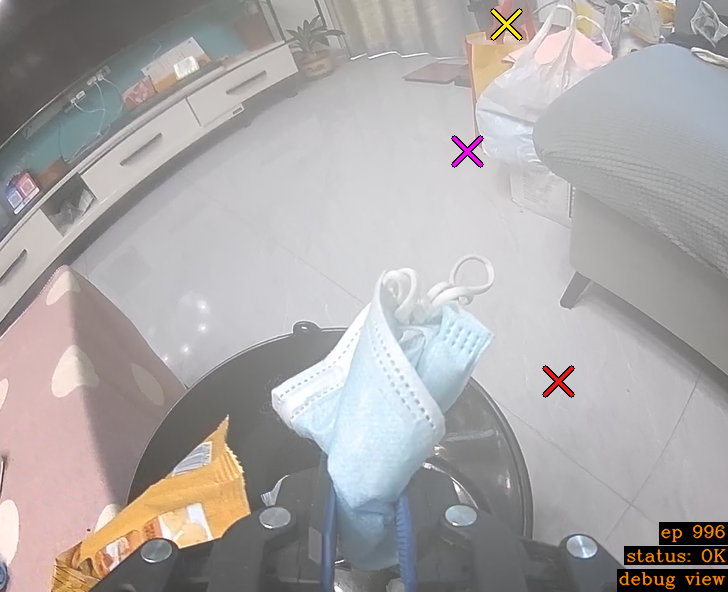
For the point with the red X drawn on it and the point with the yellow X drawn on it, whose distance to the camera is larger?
the point with the yellow X drawn on it
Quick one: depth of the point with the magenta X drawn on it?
1.092 m
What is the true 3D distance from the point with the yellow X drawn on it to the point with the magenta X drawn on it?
0.411 m
